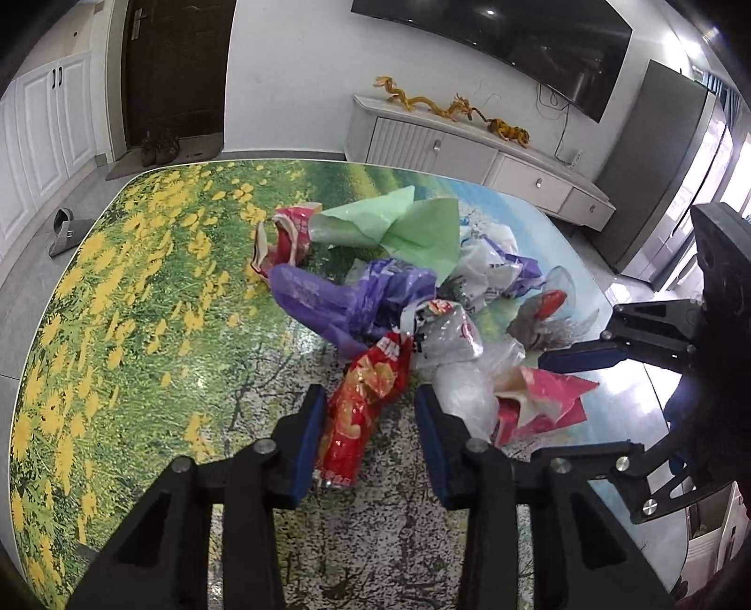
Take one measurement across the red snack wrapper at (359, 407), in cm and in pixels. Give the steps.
Actual span ≈ 2.0 cm
Edge pixels: (333, 393), (377, 417)
Span in pixels = √((377 - 333)² + (417 - 393)²) = 50 px
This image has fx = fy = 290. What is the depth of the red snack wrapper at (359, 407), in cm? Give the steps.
Distance from the camera = focal length · actual span / span in pixels = 290 · 2.0 / 50 = 11.6 cm
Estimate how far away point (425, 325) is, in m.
0.13
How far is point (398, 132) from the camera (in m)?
0.95
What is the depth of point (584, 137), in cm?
122.5
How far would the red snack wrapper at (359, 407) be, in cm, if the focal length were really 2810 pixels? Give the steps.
Distance from the camera = focal length · actual span / span in pixels = 2810 · 2.0 / 50 = 112.4 cm
